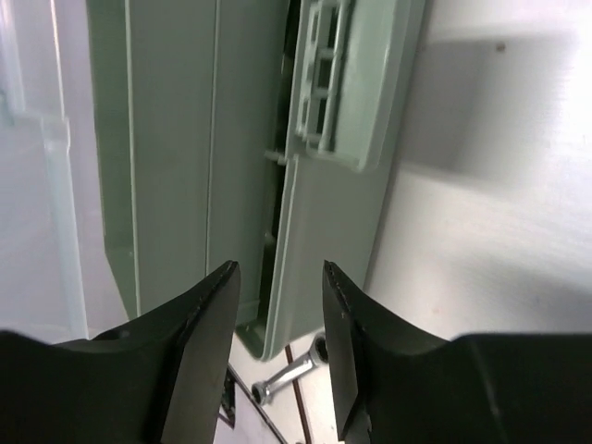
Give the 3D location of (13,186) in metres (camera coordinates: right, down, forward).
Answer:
(-0.539, -0.079, 0.683)

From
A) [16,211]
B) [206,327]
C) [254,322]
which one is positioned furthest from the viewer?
[16,211]

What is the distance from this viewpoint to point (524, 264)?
0.709 feet

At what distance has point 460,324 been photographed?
256mm

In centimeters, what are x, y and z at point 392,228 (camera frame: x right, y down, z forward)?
(7.8, 0.1, 29.4)

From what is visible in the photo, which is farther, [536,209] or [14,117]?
[14,117]

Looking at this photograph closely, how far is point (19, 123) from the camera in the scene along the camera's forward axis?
65.3 cm

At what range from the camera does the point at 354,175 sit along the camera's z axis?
0.256 metres

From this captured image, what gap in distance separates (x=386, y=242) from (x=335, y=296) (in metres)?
0.202

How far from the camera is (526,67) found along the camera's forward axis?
7.90 inches

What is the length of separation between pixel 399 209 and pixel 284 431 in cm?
37.9

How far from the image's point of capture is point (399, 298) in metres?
0.301

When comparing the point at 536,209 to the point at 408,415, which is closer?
the point at 408,415

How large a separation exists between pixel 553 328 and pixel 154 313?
220 millimetres

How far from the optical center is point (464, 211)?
243mm

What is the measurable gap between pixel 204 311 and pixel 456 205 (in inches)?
8.12

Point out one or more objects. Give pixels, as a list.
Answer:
- green wall [176, 139]

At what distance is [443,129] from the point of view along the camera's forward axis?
0.245 metres
